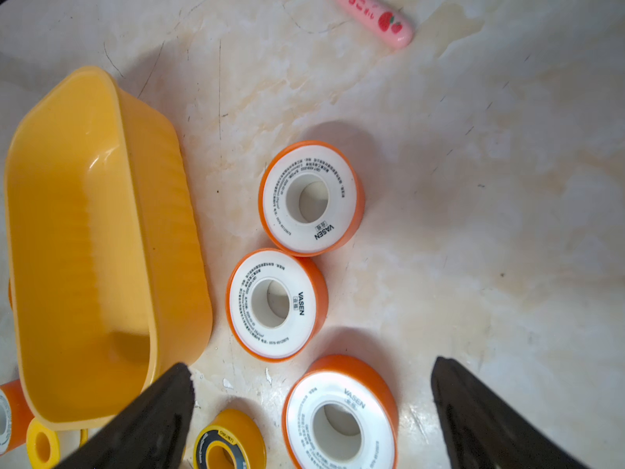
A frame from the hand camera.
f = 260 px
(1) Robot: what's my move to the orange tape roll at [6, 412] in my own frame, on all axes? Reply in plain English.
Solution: About 35.2 cm left, 22.4 cm down and 11.3 cm forward.
